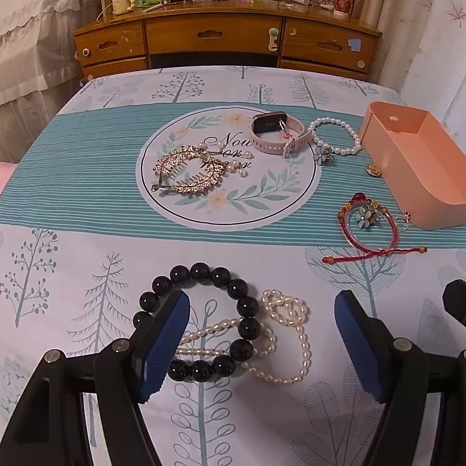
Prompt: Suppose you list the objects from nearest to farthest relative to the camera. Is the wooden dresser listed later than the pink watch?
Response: yes

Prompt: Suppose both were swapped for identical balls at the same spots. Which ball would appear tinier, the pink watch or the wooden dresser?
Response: the wooden dresser

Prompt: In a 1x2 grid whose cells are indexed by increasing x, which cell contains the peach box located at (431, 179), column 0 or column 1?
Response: column 1

